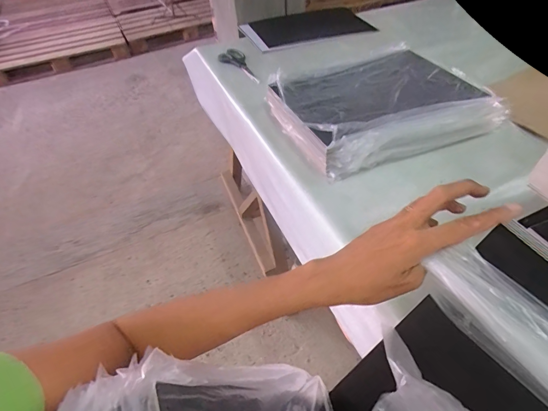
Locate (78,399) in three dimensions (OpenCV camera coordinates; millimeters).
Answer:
(-133, 132, 226)

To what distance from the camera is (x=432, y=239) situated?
0.282 metres

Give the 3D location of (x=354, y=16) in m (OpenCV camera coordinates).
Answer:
(0.253, -0.591, 1.040)

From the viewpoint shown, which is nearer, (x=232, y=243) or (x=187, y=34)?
(x=232, y=243)

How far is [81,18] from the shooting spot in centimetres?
157.8

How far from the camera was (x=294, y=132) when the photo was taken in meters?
0.641

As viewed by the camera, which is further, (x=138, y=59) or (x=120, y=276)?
(x=138, y=59)

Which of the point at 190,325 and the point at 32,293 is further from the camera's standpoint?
the point at 32,293

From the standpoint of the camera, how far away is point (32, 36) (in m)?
1.562

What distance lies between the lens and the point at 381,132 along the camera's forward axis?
1.830 ft

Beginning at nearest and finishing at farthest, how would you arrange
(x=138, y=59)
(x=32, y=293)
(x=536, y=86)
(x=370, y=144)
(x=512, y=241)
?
(x=512, y=241) < (x=370, y=144) < (x=536, y=86) < (x=32, y=293) < (x=138, y=59)

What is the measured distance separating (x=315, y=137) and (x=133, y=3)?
1.970m

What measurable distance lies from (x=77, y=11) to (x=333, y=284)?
5.929 feet

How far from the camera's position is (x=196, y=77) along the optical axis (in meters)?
1.001

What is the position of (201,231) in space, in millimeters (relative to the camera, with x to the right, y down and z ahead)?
(-322, 116, 1477)

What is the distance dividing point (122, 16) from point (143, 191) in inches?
40.92

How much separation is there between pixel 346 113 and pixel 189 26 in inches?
77.30

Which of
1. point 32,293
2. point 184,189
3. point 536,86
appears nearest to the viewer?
point 536,86

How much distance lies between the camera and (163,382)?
228 mm

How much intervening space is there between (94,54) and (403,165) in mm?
2019

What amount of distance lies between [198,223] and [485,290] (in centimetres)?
134.6

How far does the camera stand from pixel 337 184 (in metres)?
0.599

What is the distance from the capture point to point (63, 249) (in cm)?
139.6
